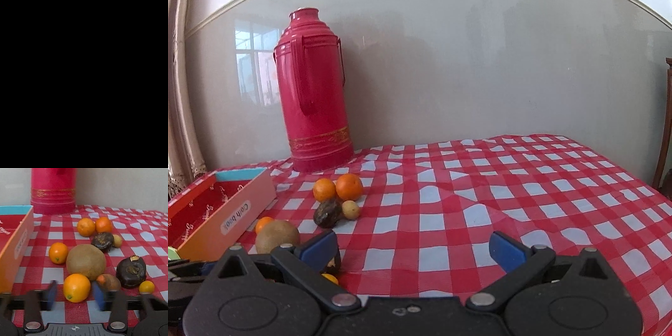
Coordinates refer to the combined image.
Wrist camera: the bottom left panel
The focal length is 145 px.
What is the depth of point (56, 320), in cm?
12.7
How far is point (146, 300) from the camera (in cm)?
8.1
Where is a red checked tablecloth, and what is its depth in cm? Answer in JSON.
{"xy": [162, 251], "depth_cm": 25.4}
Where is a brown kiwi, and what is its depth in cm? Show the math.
Pixel: (85, 261)
Edges: (67, 255), (106, 267)
Apparent span = √((106 - 67)² + (267 - 255)²) = 41 px
Actual span ≈ 4.8 cm
Distance = focal length · actual span / apparent span = 145 · 4.8 / 41 = 17.0 cm
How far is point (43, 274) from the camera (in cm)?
18.4
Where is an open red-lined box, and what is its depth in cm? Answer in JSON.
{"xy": [8, 255], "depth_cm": 14.2}
